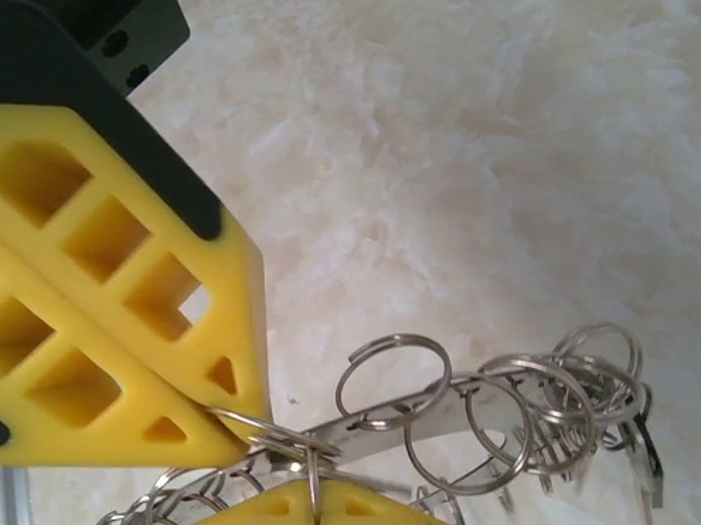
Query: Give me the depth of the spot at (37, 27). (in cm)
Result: Around 6.9 centimeters.
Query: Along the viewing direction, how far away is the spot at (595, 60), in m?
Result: Its depth is about 0.351 meters.
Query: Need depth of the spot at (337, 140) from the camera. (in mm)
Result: 384 millimeters from the camera.
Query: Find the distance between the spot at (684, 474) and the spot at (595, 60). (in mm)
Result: Estimated: 242 millimeters.
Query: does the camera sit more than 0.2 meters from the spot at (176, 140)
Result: yep
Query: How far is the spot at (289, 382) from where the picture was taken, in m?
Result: 0.304 meters.
